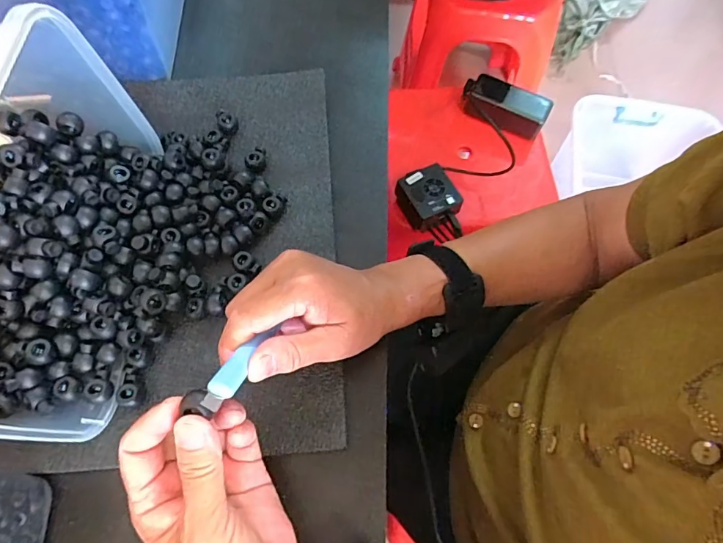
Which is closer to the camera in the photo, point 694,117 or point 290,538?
point 290,538

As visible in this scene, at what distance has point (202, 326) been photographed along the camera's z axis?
0.345 metres

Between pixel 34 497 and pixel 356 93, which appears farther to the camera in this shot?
pixel 356 93

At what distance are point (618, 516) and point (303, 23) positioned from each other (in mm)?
498

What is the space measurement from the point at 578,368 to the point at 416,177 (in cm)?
40.7

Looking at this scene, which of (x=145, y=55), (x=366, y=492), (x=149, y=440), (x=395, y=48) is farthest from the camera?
(x=395, y=48)

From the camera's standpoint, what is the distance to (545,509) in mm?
320

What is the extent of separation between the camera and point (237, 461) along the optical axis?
27.0cm

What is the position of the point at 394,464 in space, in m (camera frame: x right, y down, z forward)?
(0.036, 0.210, 0.500)

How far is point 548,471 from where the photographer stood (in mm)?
325

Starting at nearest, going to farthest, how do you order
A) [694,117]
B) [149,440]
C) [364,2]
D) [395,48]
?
[149,440]
[364,2]
[694,117]
[395,48]

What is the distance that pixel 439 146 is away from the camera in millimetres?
763

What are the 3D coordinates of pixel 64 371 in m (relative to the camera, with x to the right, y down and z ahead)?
(-0.204, 0.069, 0.315)

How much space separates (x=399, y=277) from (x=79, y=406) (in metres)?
0.237

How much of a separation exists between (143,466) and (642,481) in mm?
272

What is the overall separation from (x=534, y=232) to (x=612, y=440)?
6.65 inches

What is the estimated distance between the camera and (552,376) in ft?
1.200

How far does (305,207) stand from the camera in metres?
0.388

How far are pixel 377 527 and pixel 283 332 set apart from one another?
6.02 inches

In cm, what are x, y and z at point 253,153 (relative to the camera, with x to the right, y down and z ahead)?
(-9.3, -10.1, 39.4)

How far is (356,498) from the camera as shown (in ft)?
1.052

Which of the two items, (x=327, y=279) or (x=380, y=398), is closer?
(x=327, y=279)

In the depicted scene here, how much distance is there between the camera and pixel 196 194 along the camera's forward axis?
0.371 meters
